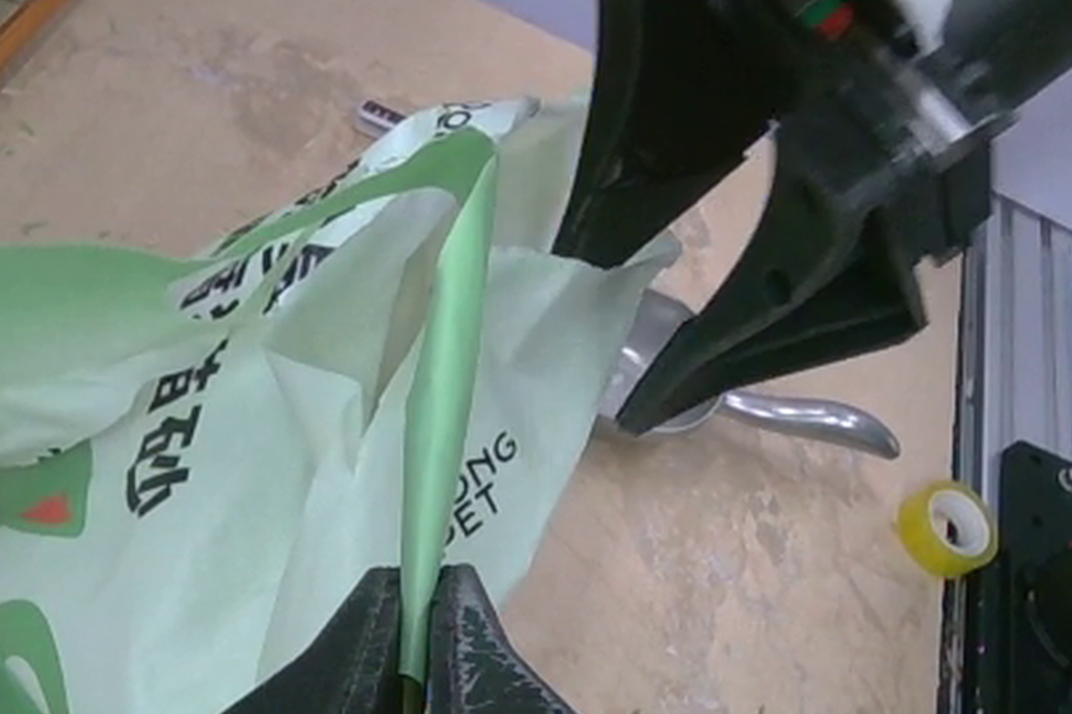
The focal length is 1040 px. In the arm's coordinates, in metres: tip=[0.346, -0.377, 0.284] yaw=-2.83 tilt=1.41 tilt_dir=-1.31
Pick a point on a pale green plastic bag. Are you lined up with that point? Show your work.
Pale green plastic bag: at (256, 407)
Going straight down, the gripper lands at: (420, 588)
Error right in the image ≈ -0.025 m
Error up in the image ≈ 0.050 m
Image right, in the arm's axes = (cos(yaw), sin(yaw)) = (cos(-2.83), sin(-2.83)) = (-0.952, -0.307)
Image up, in the arm's axes = (-sin(yaw), cos(yaw)) = (0.307, -0.952)
Move = error right × image right + error up × image up = -0.025 × (-0.952, -0.307) + 0.050 × (0.307, -0.952) = (0.039, -0.040) m
Goal = tip + move = (0.346, -0.377) + (0.039, -0.040) = (0.385, -0.417) m
Length of the move = √(0.039² + (-0.040)²) = 0.056 m
Lined up (within 0.02 m)? 0.056 ≥ 0.02, so no
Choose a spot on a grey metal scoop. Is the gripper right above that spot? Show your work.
Grey metal scoop: at (802, 418)
Going straight down, the gripper lands at: (420, 588)
Error right in the image ≈ 0.232 m
Error up in the image ≈ 0.201 m
Image right, in the arm's axes = (cos(yaw), sin(yaw)) = (cos(-2.83), sin(-2.83)) = (-0.952, -0.307)
Image up, in the arm's axes = (-sin(yaw), cos(yaw)) = (0.307, -0.952)
Move = error right × image right + error up × image up = 0.232 × (-0.952, -0.307) + 0.201 × (0.307, -0.952) = (-0.159, -0.263) m
Goal = tip + move = (0.346, -0.377) + (-0.159, -0.263) = (0.187, -0.640) m
Length of the move = √((-0.159)² + (-0.263)²) = 0.307 m
Lined up (within 0.02 m)? 0.307 ≥ 0.02, so no
